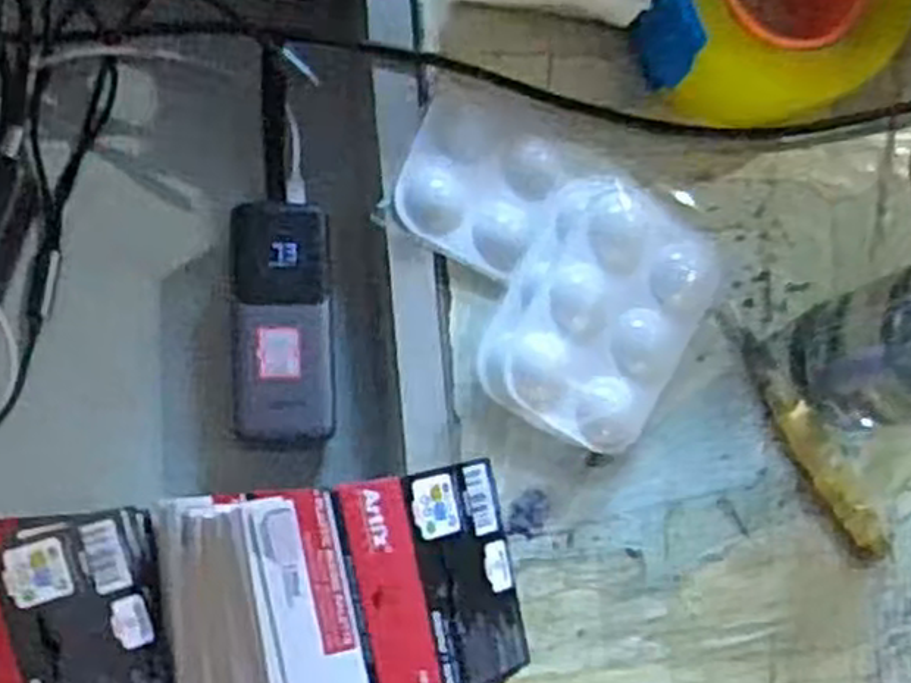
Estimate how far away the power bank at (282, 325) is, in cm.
55.5
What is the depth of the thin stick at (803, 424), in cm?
55.2
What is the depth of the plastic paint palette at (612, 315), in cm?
54.0
